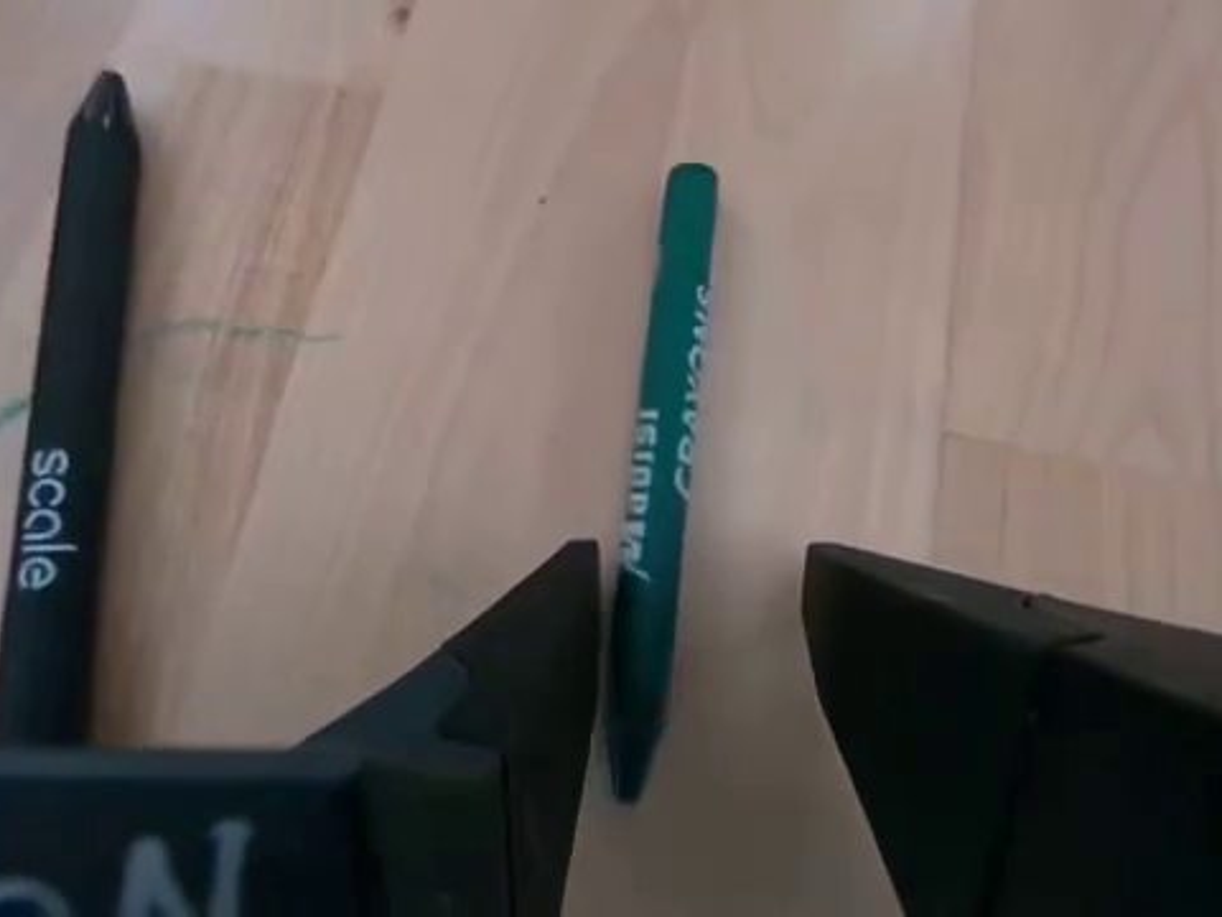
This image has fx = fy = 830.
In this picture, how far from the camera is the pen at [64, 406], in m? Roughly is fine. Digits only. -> 0.11
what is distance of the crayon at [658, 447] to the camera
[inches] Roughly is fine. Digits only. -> 4
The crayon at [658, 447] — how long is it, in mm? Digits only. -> 91
